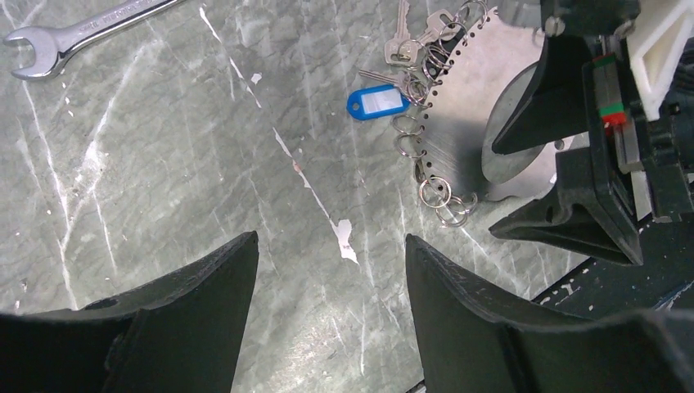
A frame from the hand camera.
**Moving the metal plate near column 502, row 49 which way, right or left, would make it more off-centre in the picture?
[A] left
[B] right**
B

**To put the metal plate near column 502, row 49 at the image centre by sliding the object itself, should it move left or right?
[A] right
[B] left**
B

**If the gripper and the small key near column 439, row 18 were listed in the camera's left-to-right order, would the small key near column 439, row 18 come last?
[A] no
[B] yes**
B

